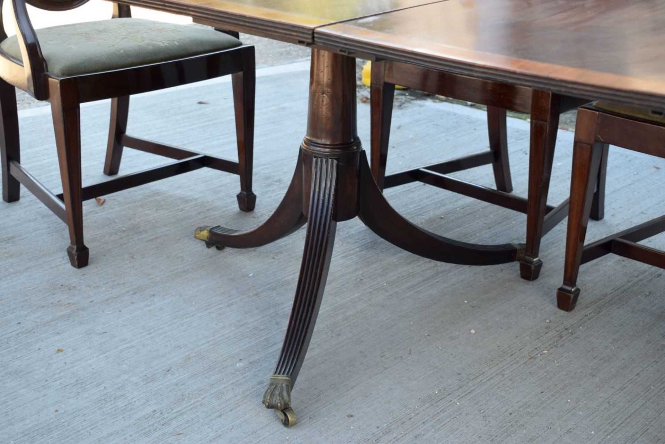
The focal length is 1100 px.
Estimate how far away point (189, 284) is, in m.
2.264
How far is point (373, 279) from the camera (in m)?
2.298
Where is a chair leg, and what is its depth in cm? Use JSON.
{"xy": [581, 203], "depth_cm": 209.7}
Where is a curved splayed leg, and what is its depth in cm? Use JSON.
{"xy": [305, 289], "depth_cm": 199.6}
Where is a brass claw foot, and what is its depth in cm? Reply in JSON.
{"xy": [280, 399], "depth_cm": 185.8}
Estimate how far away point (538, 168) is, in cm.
219.3
